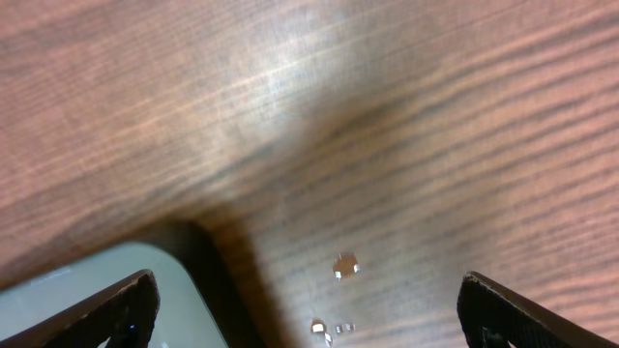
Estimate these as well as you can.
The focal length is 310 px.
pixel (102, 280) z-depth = 0.18 meters
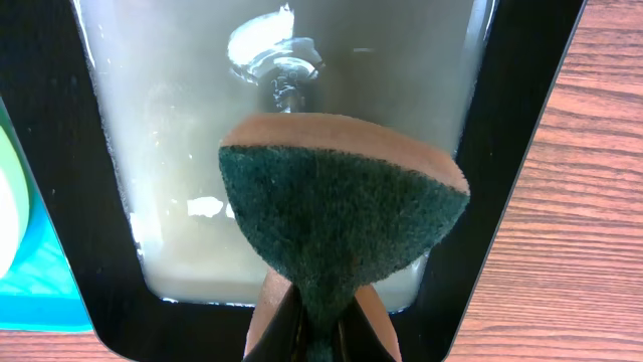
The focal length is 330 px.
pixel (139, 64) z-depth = 0.14 meters
